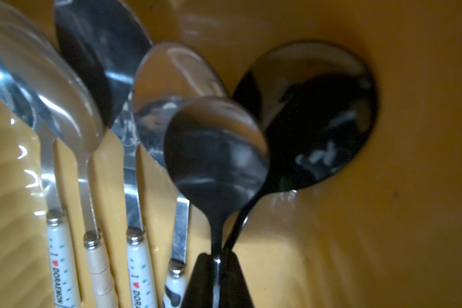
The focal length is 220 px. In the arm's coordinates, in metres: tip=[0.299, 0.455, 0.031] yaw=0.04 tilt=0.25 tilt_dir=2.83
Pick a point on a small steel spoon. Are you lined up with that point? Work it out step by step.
Small steel spoon: pixel (30, 59)
Going straight down, the gripper lands at: (219, 241)
Gap right in the image ~ -0.062 m
Gap up in the image ~ 0.076 m
Image right, in the arm's axes = (cos(yaw), sin(yaw)) = (cos(0.04), sin(0.04)) = (0.999, 0.040)
Image up, in the arm's axes = (-sin(yaw), cos(yaw)) = (-0.040, 0.999)
Move = gap right * image right + gap up * image up = -0.062 * (0.999, 0.040) + 0.076 * (-0.040, 0.999) = (-0.065, 0.073) m
Goal = tip + move = (0.299, 0.455) + (-0.065, 0.073) = (0.234, 0.528) m
Length of the move = sqrt((-0.065)**2 + 0.073**2) = 0.098 m
Lined up (within 0.02 m)? 0.098 >= 0.02, so no
